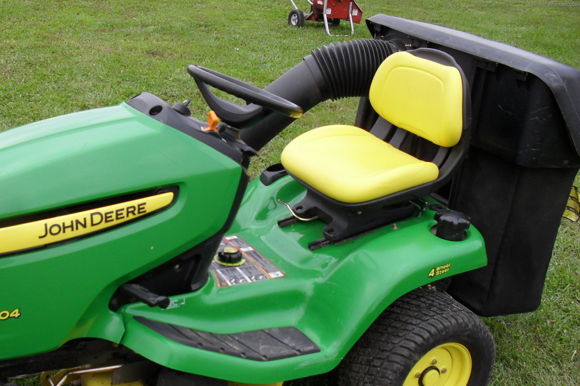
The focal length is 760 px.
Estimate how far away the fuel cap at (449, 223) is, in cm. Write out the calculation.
Edges: (436, 225), (469, 225)
Physical span ≈ 10.3 cm
Span in pixels = 469 - 436 = 33 px
Distance = focal length * physical span / span in pixels = 760 * 10.3 / 33 = 237.2 cm
